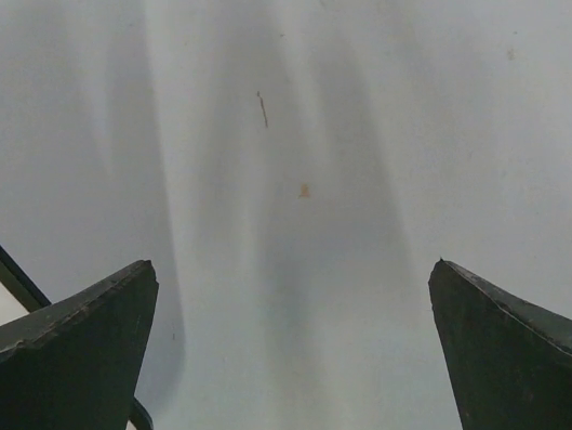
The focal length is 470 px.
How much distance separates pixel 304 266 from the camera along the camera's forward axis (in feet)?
0.740

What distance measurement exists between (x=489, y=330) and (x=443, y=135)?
154mm

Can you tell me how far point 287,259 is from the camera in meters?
0.229

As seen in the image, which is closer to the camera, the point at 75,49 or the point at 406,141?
the point at 406,141

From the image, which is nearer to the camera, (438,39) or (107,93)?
(438,39)

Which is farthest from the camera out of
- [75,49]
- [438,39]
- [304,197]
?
[75,49]

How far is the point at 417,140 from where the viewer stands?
9.42 inches

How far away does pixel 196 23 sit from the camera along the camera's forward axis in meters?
0.307

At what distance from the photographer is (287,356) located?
21.1 cm

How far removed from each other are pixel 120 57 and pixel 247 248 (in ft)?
0.550

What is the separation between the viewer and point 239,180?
0.252 metres

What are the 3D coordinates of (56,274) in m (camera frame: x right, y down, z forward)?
(-0.124, 0.032, 0.253)

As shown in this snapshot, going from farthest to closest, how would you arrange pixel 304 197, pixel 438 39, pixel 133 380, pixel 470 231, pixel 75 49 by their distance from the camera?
pixel 75 49 → pixel 438 39 → pixel 304 197 → pixel 470 231 → pixel 133 380

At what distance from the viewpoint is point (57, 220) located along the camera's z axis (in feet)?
0.878

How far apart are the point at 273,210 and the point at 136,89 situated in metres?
0.129

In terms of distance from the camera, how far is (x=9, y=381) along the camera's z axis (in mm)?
74

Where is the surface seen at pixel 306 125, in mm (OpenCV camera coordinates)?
(11, -50, 257)

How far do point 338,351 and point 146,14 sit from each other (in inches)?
10.17

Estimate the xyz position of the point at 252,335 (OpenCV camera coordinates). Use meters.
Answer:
(-0.016, 0.056, 0.218)

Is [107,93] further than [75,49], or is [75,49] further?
[75,49]

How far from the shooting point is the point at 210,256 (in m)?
0.238

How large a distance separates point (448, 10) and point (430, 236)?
141 millimetres

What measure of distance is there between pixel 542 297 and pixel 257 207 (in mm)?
139
